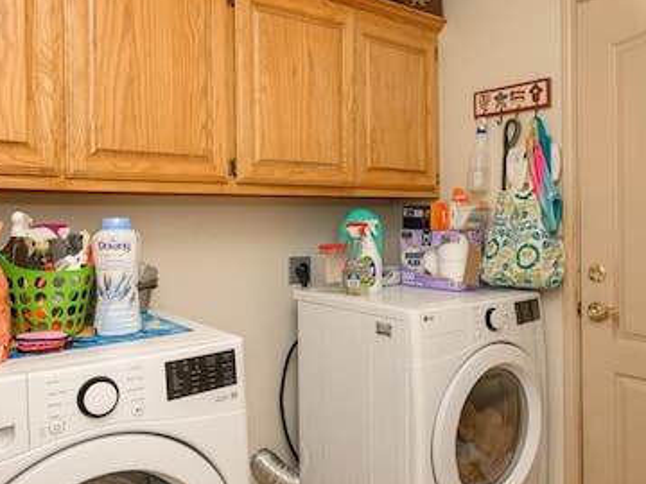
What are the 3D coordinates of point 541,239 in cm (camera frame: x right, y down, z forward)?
(77, -1, 191)

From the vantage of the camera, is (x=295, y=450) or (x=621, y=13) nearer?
(x=621, y=13)

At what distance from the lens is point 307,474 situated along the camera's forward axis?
2.04m

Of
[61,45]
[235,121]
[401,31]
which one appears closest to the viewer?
[61,45]

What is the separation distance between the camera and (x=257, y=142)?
184 centimetres

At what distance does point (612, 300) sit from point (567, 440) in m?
0.55

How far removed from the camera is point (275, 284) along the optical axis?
226 cm

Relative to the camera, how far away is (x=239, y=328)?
216 cm

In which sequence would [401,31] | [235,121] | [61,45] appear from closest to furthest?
[61,45] < [235,121] < [401,31]

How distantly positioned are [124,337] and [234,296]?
0.84 meters

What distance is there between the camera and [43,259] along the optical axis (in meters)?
1.32

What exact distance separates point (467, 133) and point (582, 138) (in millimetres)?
489

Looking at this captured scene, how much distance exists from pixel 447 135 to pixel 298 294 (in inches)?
38.9

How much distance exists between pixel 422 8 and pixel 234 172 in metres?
1.14

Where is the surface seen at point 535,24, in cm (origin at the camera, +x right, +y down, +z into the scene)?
(81, -83, 207)

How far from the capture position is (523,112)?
2.11 m

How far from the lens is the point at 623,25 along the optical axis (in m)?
1.83

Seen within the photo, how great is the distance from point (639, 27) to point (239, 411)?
1.74m

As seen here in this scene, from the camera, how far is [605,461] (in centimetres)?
190

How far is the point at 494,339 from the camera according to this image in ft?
5.92

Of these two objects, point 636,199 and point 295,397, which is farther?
point 295,397

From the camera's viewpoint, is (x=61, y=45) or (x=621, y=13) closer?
(x=61, y=45)

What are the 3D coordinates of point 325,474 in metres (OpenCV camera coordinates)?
(0.01, 0.84, 1.95)
